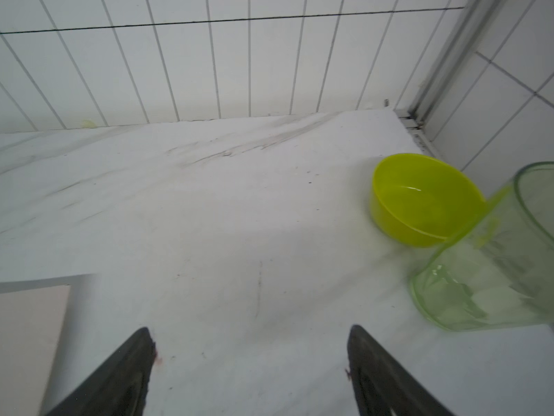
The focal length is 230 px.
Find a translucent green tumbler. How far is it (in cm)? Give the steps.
Position in the image: (507, 275)
Endpoints: (499, 189), (499, 327)
Apparent size = 327 - 189 = 138 px
Real size ≈ 9.2 cm
Distance = focal length * real size / apparent size = 230 * 9.2 / 138 = 15.3 cm
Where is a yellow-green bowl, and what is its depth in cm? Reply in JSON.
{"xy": [427, 200], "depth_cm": 29.0}
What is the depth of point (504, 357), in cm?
21.1
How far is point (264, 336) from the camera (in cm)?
22.6
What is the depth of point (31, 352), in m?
0.217
